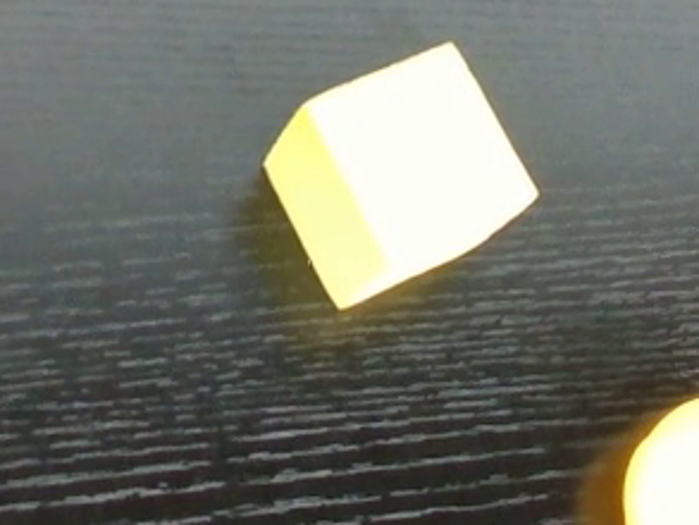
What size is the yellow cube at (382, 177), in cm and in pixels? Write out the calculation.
True size ≈ 4.9 cm
Opposite edges: (292, 223), (497, 121)
Size in the image = √((497 - 292)² + (223 - 121)²) = 229 px
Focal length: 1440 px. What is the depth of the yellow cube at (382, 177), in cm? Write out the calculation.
Distance = focal length · true size / size in the image = 1440 · 4.9 / 229 = 30.8 cm
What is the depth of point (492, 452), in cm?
30.7
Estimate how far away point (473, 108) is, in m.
0.292
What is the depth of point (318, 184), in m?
0.292
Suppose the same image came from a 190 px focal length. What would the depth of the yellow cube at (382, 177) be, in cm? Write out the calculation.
Distance = focal length · true size / size in the image = 190 · 4.9 / 229 = 4.1 cm
